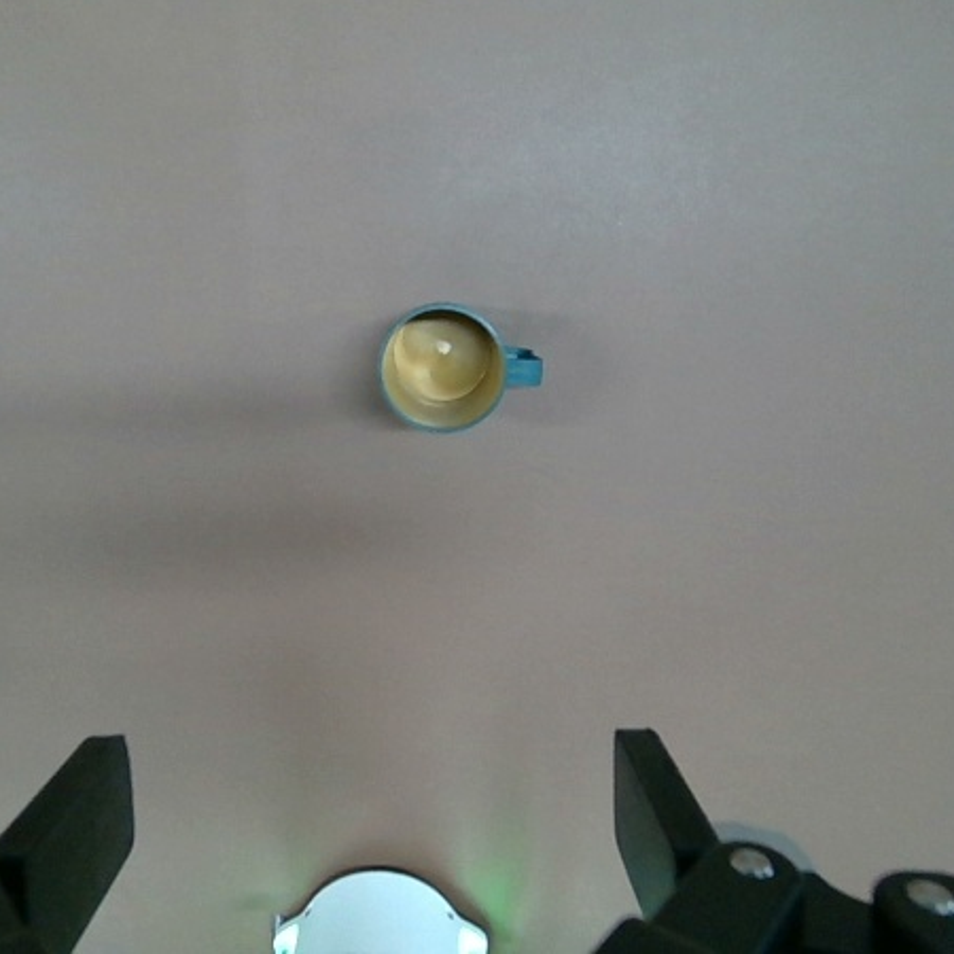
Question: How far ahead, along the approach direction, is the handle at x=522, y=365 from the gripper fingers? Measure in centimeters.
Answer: approx. 43.3 cm

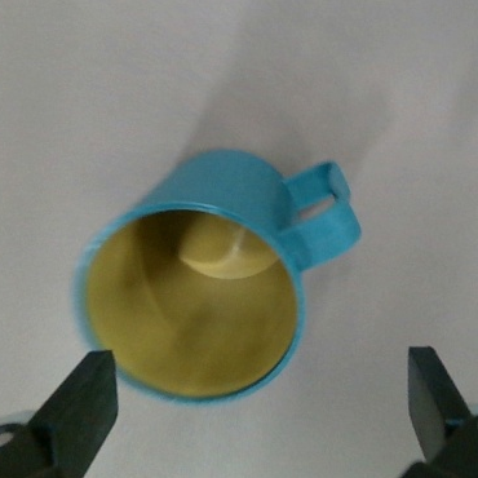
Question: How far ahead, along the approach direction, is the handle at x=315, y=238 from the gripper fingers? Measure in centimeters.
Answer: approx. 0.8 cm

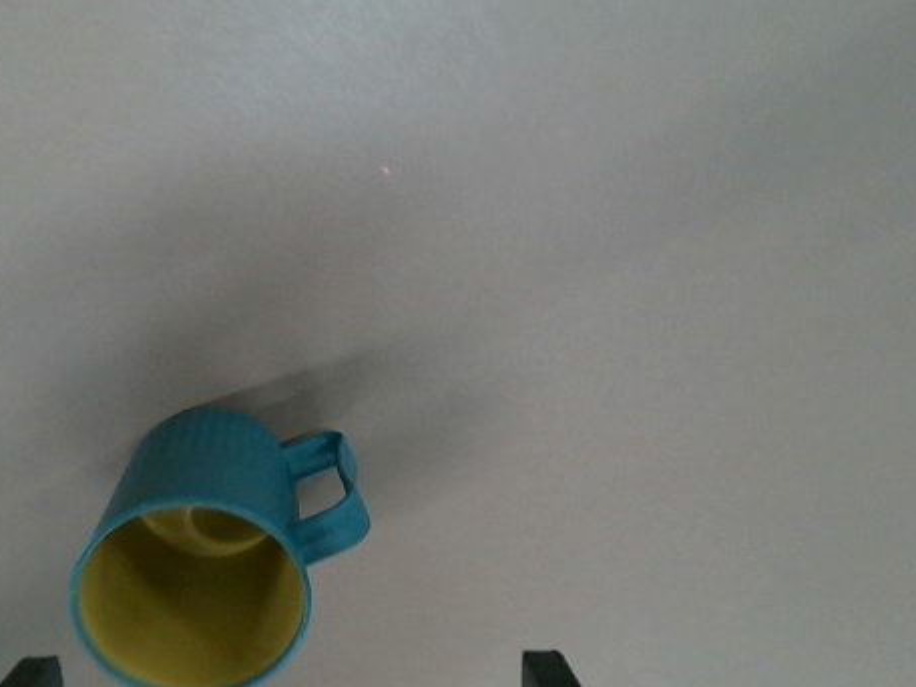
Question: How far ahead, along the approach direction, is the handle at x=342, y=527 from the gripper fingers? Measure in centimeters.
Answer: approx. 12.5 cm

